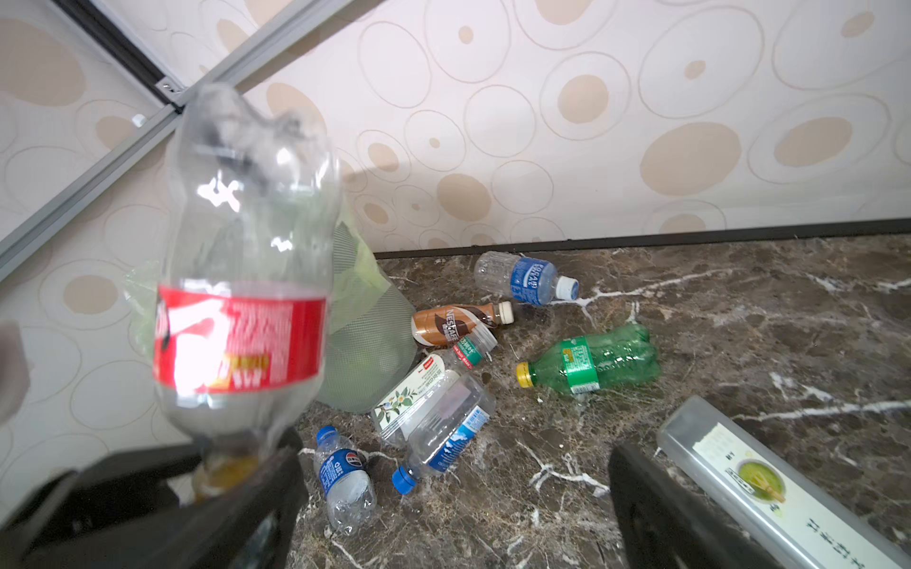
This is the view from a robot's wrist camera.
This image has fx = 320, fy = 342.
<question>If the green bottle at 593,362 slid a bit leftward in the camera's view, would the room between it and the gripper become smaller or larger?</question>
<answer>smaller</answer>
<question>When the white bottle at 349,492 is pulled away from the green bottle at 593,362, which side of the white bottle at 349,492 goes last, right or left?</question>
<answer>right</answer>
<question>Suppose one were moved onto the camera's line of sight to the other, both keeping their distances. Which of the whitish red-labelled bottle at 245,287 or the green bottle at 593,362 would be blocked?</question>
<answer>the green bottle</answer>
